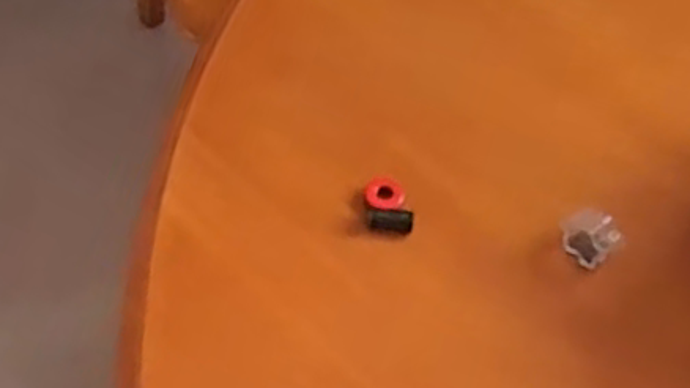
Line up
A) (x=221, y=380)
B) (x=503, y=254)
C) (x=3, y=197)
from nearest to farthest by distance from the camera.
(x=221, y=380)
(x=503, y=254)
(x=3, y=197)

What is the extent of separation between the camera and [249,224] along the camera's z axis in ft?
1.80

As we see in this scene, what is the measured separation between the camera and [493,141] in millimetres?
586

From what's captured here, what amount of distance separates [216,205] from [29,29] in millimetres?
1316

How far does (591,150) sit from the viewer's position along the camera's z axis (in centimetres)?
58.3

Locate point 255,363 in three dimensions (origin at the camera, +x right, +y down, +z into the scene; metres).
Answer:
(-0.044, 0.084, 0.504)

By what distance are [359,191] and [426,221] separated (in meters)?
0.04

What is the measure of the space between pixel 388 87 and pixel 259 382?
0.665ft

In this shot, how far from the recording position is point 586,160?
1.902 ft

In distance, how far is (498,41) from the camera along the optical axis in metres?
0.63

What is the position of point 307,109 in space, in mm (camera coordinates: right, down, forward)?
(-22, -50, 596)

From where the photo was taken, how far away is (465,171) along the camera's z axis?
1.887ft

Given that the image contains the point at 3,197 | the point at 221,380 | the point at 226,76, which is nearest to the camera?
the point at 221,380

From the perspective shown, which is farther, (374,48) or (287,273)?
(374,48)

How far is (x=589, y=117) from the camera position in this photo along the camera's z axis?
596mm

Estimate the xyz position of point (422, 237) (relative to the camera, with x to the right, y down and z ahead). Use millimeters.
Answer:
(43, 24, 553)

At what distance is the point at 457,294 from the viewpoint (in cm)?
53.7

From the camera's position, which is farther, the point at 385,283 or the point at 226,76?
the point at 226,76

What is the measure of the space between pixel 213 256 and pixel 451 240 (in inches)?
5.09

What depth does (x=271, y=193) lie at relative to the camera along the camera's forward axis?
22.11 inches

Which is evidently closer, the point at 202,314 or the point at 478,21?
the point at 202,314

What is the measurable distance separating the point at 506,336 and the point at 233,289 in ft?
0.47

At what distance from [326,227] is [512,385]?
131mm
